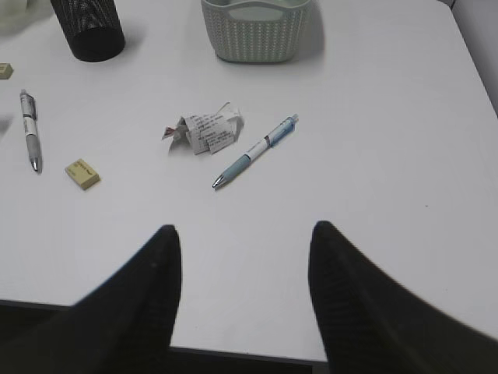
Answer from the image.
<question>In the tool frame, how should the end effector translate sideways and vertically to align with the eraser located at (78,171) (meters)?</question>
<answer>Left: 0.173 m, then down: 0.094 m.</answer>
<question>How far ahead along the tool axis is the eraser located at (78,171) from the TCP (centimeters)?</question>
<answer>About 27.7 cm.</answer>
